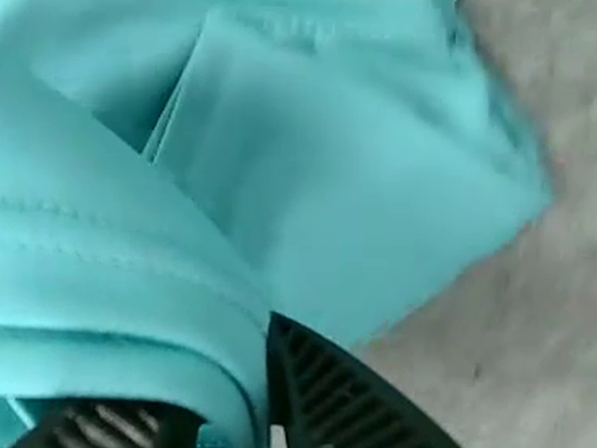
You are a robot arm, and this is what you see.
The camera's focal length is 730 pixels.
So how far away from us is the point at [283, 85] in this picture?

About 6.7 inches.

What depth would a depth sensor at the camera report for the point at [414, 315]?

About 8.3 inches.

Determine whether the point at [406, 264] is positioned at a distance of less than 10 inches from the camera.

Yep.

